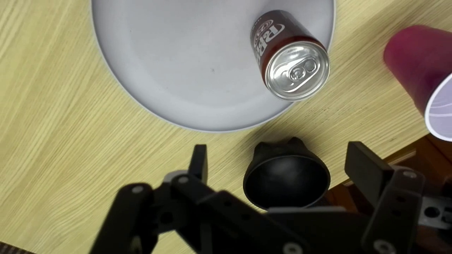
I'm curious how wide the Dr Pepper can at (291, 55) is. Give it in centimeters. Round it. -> 5 centimeters
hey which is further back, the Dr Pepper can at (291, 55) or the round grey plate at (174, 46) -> the round grey plate
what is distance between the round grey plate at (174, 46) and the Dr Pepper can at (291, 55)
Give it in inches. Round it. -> 6 inches
